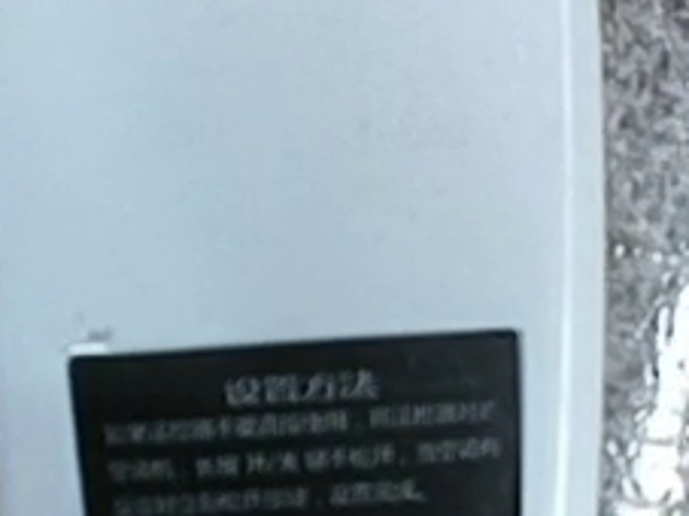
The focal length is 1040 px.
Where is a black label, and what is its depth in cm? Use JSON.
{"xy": [386, 435], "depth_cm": 8.4}
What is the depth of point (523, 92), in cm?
7.9
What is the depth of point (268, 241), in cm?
8.1
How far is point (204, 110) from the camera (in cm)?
8.0
